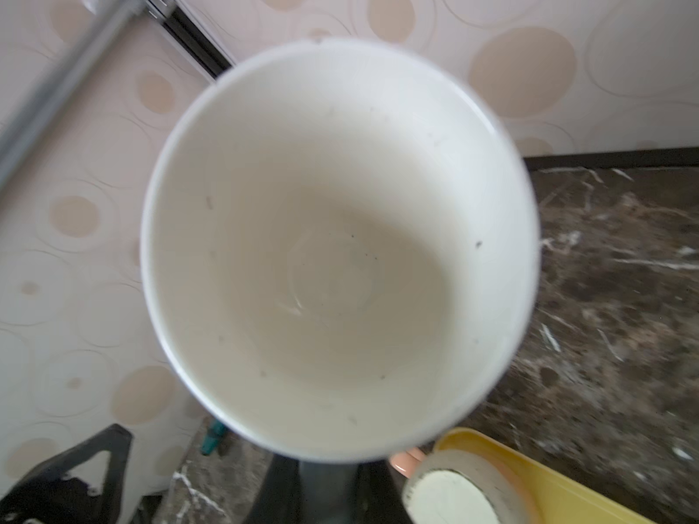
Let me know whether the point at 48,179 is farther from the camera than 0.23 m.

yep

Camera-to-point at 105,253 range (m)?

0.446 m

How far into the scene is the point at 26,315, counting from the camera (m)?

0.391 m

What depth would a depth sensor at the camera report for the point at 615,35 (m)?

0.278 m

